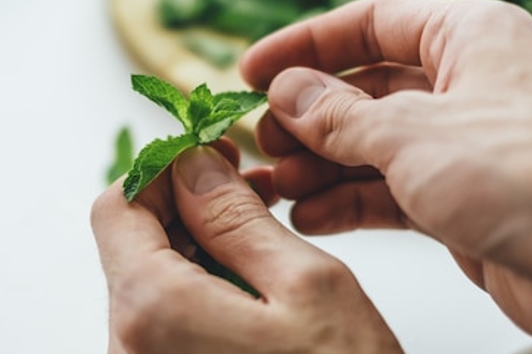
* **sensor-to-mint sprig located at x=193, y=121 distance:** 13.9 in
